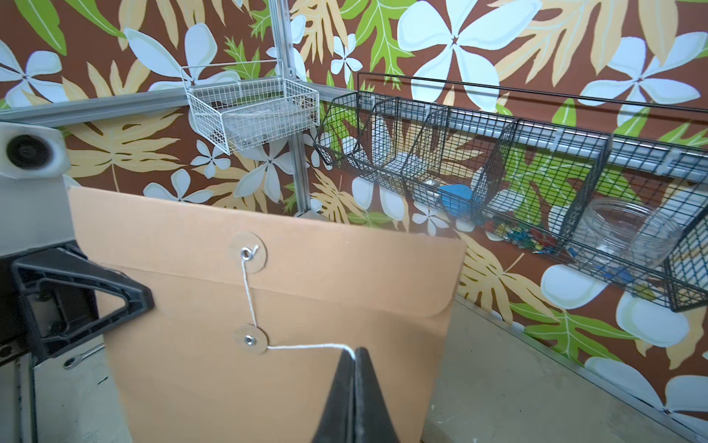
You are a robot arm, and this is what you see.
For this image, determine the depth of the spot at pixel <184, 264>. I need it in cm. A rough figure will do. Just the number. 15
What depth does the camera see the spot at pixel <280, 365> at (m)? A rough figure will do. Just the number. 0.16
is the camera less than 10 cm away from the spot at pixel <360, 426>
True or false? True.
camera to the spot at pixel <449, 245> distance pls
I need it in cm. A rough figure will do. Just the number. 13
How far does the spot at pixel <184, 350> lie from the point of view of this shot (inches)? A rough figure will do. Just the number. 7
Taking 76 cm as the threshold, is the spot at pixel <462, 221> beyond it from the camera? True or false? False.
